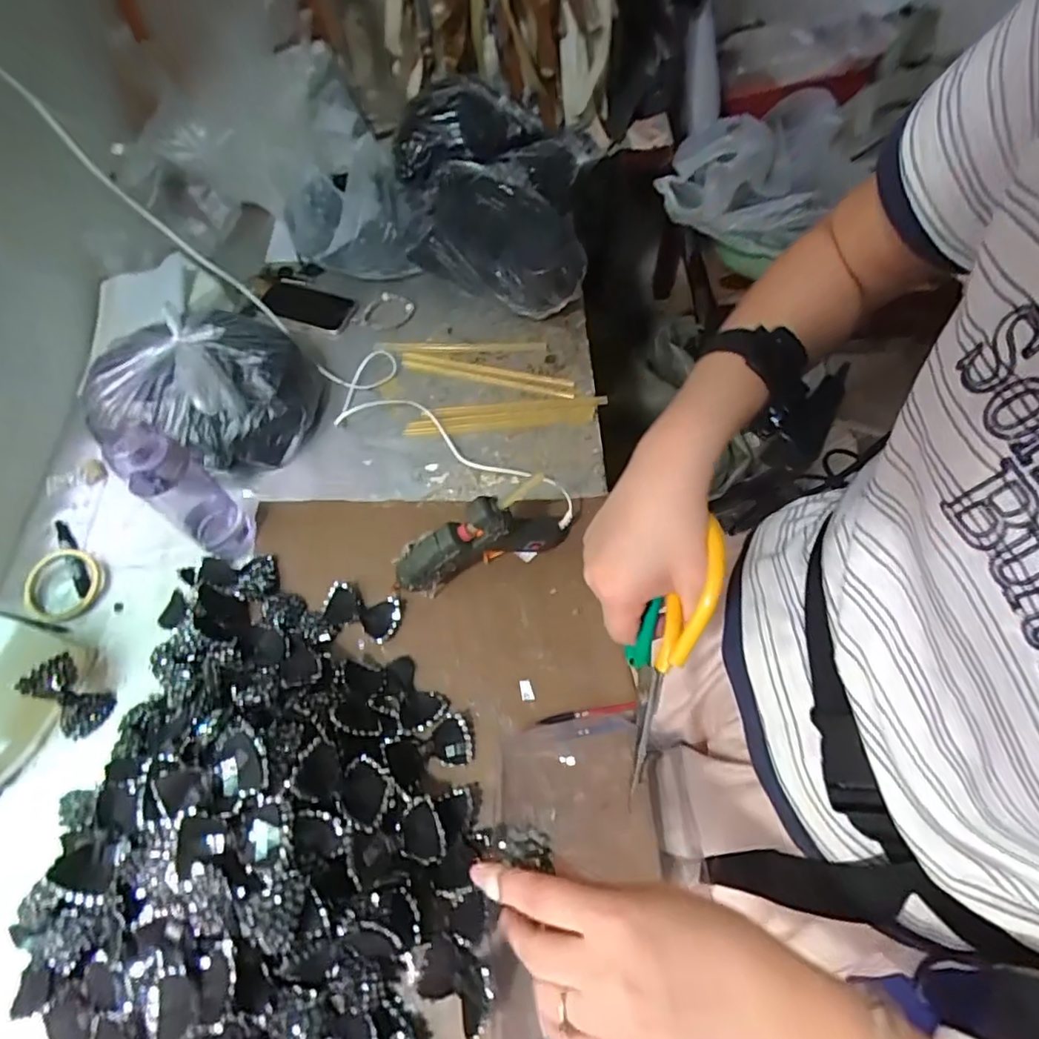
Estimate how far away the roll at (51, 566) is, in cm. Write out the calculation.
Endpoints: (24, 586), (107, 586)
Real size ≈ 10.6 cm
Size in pixels = 107 - 24 = 83 px
Focal length ≈ 590 px
Distance = focal length · real size / size in pixels = 590 · 10.6 / 83 = 75.3 cm
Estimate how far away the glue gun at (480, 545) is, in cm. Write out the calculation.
Endpoints: (396, 586), (570, 519)
Real size ≈ 21.6 cm
Size in pixels = √((570 - 396)² + (586 - 519)²) = 186 px
Distance = focal length · real size / size in pixels = 590 · 21.6 / 186 = 68.5 cm
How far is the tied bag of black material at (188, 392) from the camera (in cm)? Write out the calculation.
Endpoints: (81, 394), (325, 394)
Real size ≈ 33.3 cm
Size in pixels = 325 - 81 = 244 px
Distance = focal length · real size / size in pixels = 590 · 33.3 / 244 = 80.5 cm
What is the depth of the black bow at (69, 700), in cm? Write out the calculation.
Endpoints: (34, 668), (98, 729)
Real size ≈ 10.0 cm
Size in pixels = √((98 - 34)² + (729 - 668)²) = 88 px
Distance = focal length · real size / size in pixels = 590 · 10.0 / 88 = 67.0 cm
